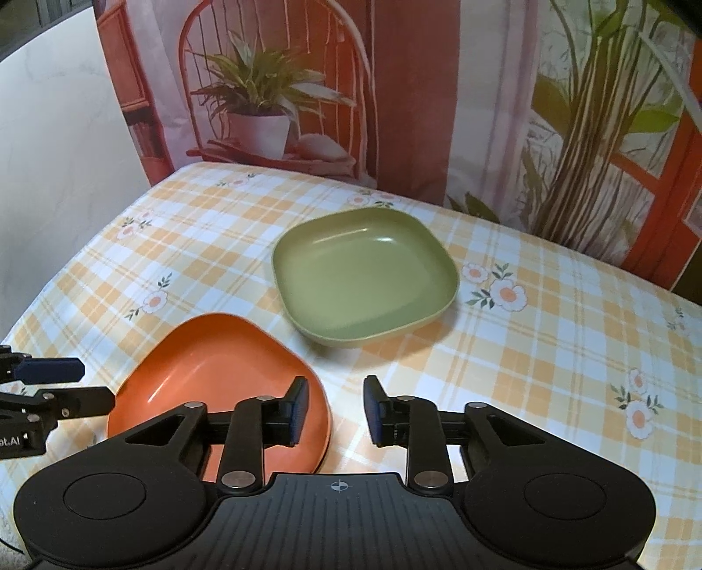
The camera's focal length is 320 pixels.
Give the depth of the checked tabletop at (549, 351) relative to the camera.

235 mm

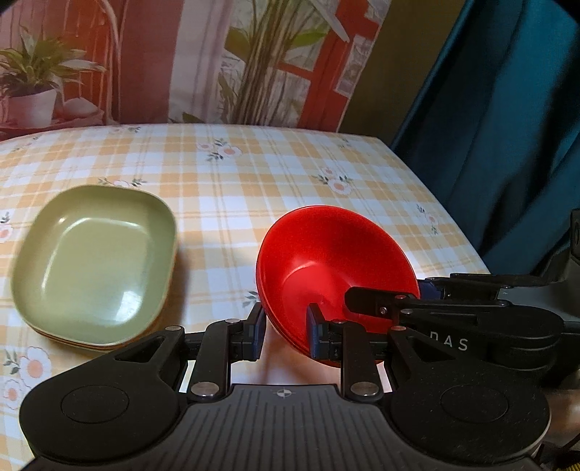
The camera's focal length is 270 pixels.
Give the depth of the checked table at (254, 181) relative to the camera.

362 mm

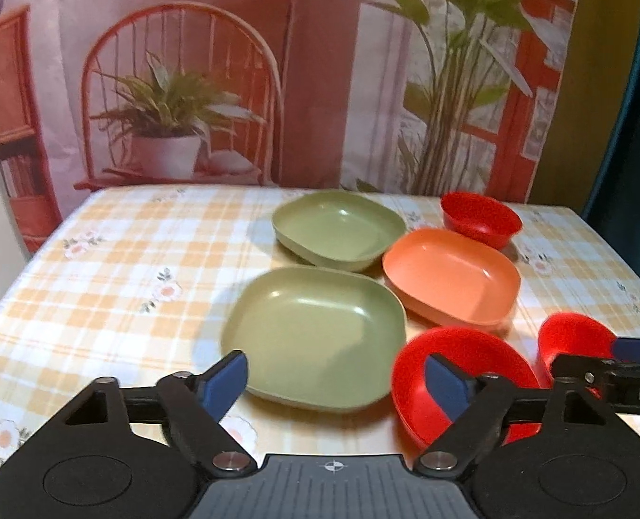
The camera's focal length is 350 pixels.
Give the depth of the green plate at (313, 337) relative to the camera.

310 mm

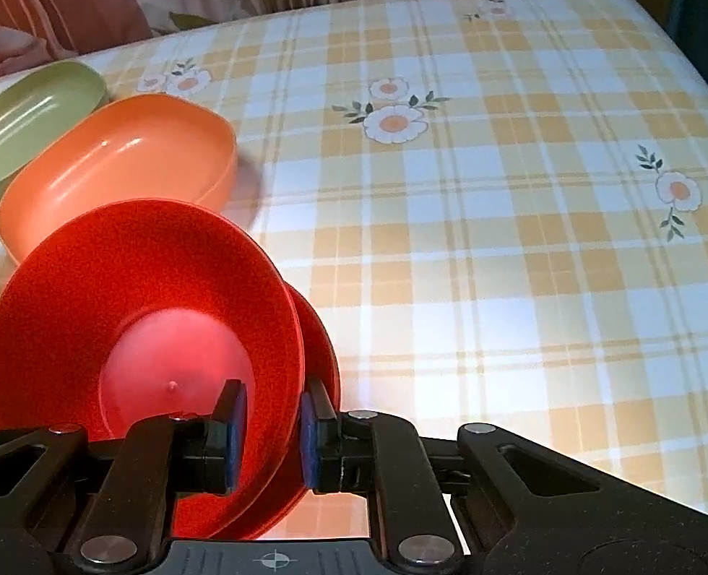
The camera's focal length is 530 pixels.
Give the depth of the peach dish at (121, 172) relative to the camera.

331 mm

